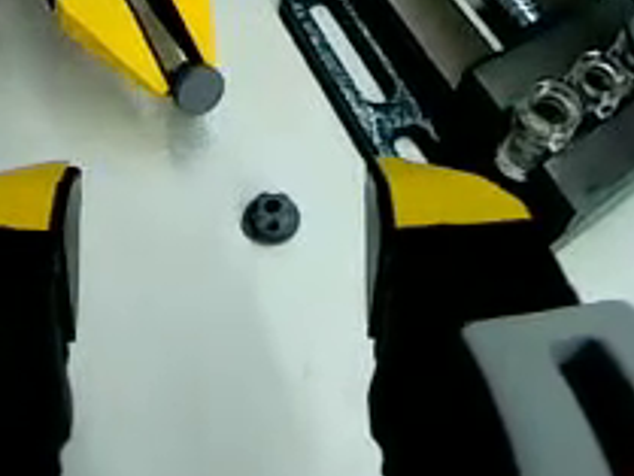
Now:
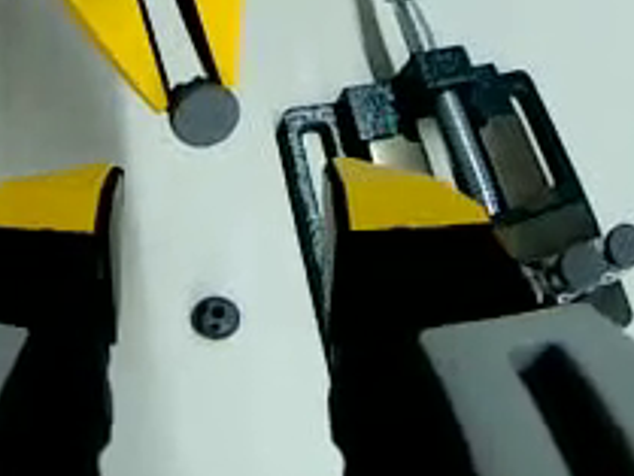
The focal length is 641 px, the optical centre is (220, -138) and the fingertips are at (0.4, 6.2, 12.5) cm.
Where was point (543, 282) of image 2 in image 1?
[617, 64]
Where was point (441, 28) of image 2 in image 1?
out of view
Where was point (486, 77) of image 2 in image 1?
out of view
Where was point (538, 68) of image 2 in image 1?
out of view
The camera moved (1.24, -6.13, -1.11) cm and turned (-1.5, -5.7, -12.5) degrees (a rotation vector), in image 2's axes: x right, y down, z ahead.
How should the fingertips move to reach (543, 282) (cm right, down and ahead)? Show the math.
Match in image 1: (617, 64)
Lens distortion: too large to triangulate
Depth by eye ≈ 17.1 cm
Right of the camera ≈ 11.5 cm
Down from the camera ≈ 15.0 cm
From the fingertips = (right, down, depth) − fingertips = (11.5, 15.0, 17.1) − (0.4, 6.2, 12.5) = (11.1, 8.8, 4.6) cm
Between the fingers? no
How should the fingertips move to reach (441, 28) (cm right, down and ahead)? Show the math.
Match in image 1: out of view, so can't triangulate
Depth by eye ≈ 33.0 cm
Right of the camera ≈ 12.1 cm
Down from the camera ≈ 9.2 cm
From the fingertips = (right, down, depth) − fingertips = (12.1, 9.2, 33.0) − (0.4, 6.2, 12.5) = (11.7, 3.0, 20.5) cm
Between the fingers? no
